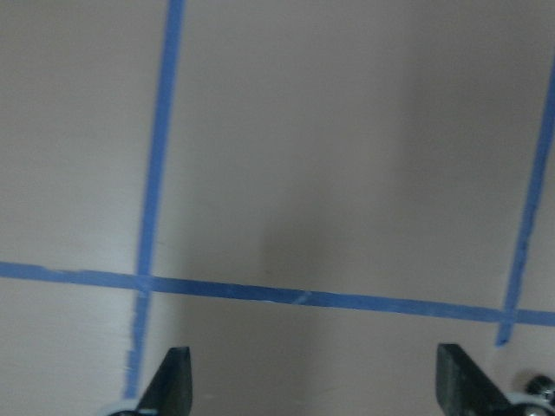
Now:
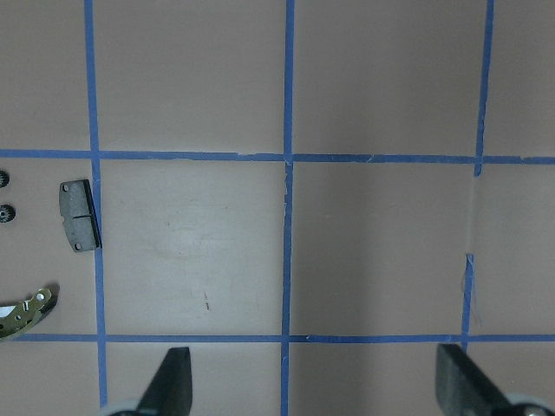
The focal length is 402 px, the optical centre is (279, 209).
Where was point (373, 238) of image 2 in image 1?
out of view
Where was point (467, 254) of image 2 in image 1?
out of view
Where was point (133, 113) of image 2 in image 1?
out of view
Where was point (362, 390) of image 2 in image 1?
out of view
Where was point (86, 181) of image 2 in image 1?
out of view
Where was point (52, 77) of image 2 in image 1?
out of view
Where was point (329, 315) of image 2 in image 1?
out of view
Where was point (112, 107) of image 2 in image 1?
out of view
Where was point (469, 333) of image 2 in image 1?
out of view
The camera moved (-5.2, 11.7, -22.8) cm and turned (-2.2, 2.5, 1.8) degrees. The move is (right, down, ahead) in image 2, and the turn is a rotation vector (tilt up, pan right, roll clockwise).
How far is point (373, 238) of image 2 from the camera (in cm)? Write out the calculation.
Same point in image 1: out of view, so can't triangulate
Depth ≈ 52.1 cm
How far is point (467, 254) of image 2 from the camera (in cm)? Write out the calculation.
Same point in image 1: out of view, so can't triangulate
Depth ≈ 52.7 cm
